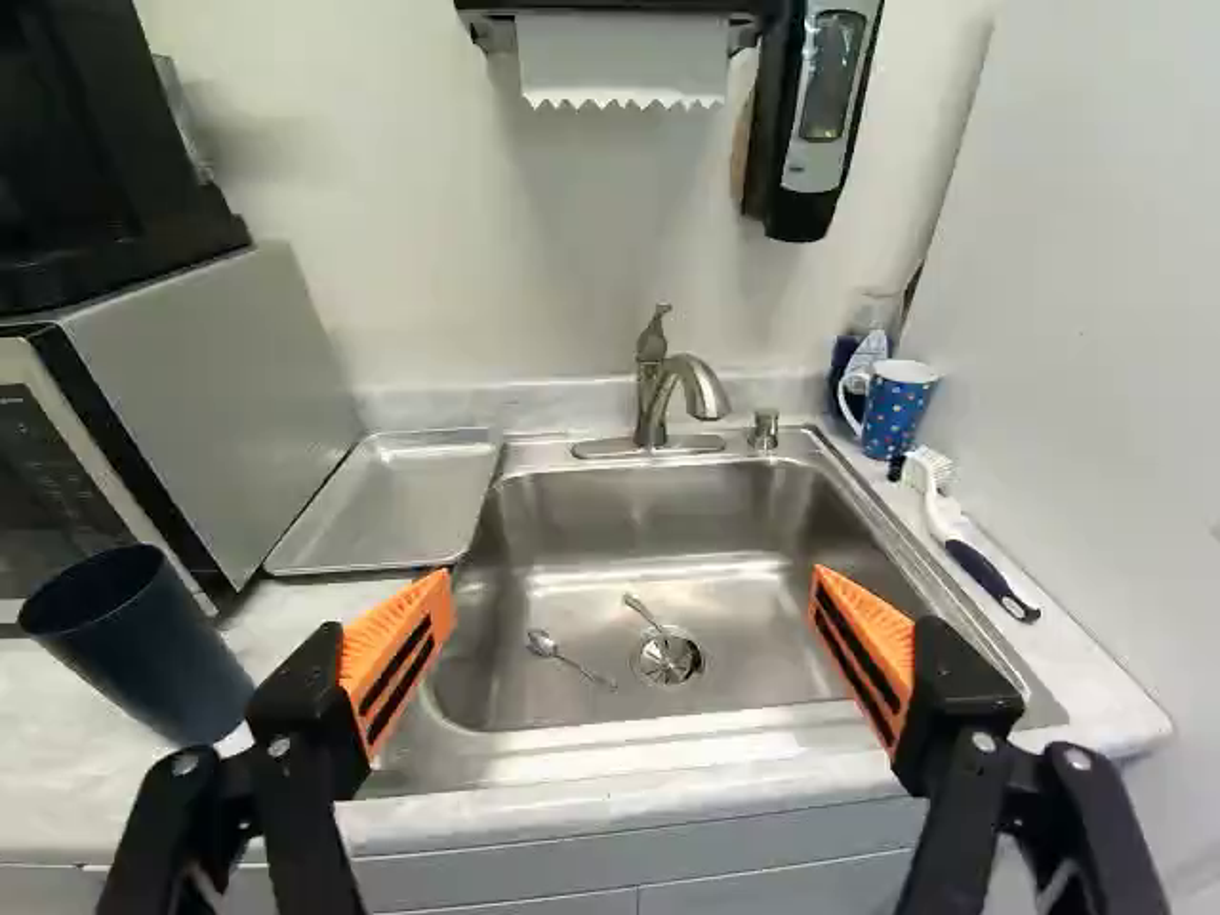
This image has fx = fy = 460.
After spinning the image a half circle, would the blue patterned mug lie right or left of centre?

left

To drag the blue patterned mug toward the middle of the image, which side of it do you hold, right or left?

left

